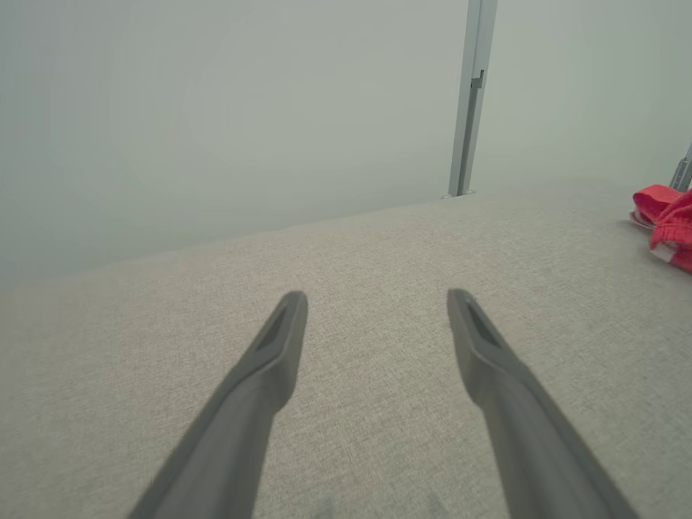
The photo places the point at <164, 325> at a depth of 0.27 m.
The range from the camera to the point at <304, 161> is 0.71 m.
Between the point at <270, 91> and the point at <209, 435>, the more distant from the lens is the point at <270, 91>.
